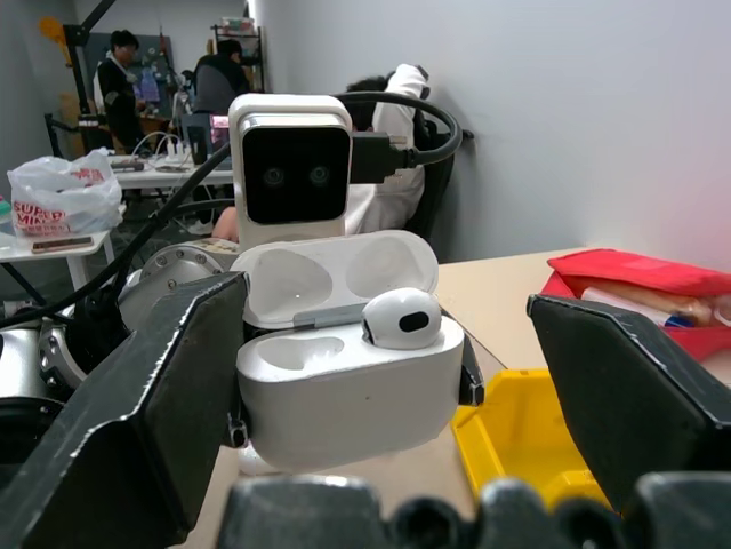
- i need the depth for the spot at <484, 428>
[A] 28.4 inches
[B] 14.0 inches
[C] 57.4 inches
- B
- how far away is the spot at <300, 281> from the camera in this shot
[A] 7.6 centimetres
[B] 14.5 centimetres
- B
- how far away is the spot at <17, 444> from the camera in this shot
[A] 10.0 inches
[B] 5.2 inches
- A
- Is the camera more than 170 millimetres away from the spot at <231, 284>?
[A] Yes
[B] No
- B
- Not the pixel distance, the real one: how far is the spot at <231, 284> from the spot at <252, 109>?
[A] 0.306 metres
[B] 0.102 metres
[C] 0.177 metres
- B
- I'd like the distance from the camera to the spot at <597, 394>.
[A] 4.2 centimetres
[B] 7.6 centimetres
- B
